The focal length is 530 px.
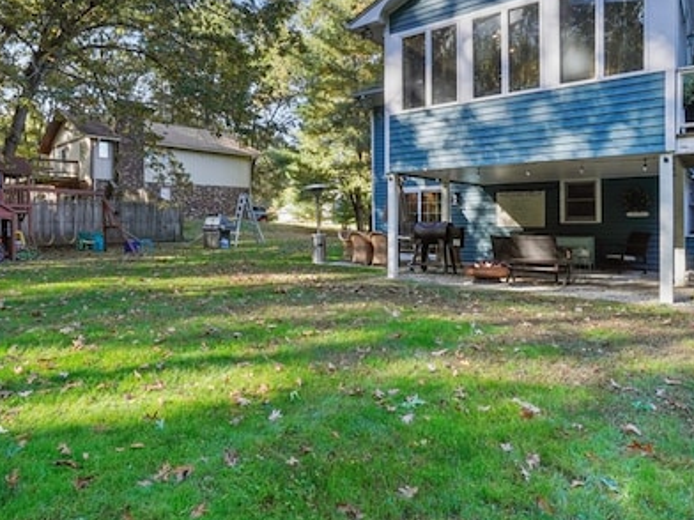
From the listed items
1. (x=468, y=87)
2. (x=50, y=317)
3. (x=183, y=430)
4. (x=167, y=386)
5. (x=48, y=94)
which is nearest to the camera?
(x=183, y=430)

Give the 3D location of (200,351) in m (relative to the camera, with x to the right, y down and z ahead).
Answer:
(-1.35, 0.83, 4.88)

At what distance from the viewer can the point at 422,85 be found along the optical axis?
32.9 ft

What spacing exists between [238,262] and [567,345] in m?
8.88

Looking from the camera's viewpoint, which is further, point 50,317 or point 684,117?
point 684,117

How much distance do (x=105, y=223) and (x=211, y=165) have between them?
1510 centimetres

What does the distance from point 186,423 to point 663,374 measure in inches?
151

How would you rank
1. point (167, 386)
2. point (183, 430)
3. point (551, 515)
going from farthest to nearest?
point (167, 386) → point (183, 430) → point (551, 515)

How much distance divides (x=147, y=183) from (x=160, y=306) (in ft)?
81.1

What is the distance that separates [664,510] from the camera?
276 centimetres

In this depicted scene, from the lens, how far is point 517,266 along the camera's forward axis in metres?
10.2

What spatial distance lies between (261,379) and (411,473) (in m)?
1.64

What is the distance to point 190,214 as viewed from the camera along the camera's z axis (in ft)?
103

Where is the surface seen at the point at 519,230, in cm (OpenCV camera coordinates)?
(411, -73, 1306)

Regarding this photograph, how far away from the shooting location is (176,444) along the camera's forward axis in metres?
3.12

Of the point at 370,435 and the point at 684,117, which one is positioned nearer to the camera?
the point at 370,435

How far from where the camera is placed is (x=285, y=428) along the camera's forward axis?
3375 millimetres

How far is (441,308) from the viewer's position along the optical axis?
7.32 meters

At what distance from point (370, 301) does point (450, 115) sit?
408 centimetres

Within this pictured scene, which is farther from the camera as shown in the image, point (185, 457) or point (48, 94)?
point (48, 94)

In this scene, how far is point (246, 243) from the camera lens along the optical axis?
20231 millimetres

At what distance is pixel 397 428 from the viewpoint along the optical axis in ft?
11.3

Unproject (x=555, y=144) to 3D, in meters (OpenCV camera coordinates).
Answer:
(3.30, -1.87, 8.65)
